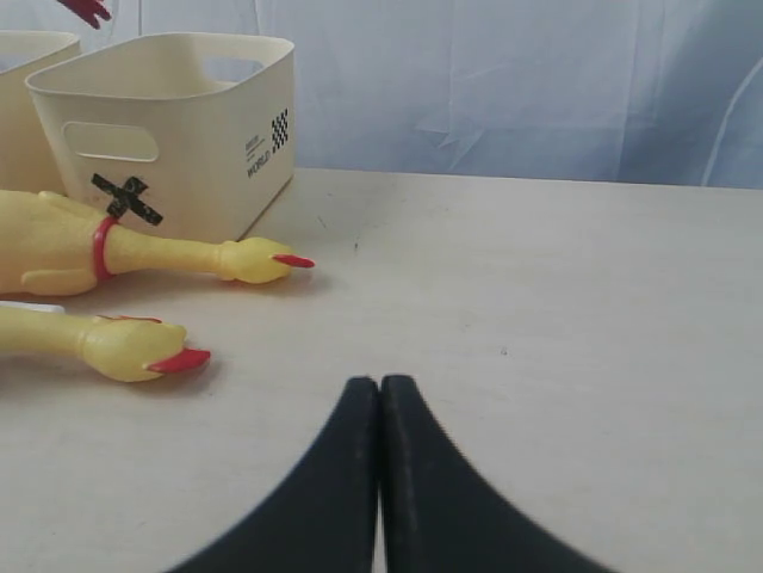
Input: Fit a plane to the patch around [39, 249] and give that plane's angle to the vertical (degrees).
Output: 33 deg
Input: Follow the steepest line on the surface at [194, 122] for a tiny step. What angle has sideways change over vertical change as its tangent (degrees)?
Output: 7 deg
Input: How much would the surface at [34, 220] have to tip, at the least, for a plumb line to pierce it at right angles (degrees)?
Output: 31 deg
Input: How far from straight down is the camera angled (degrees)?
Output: 56 deg
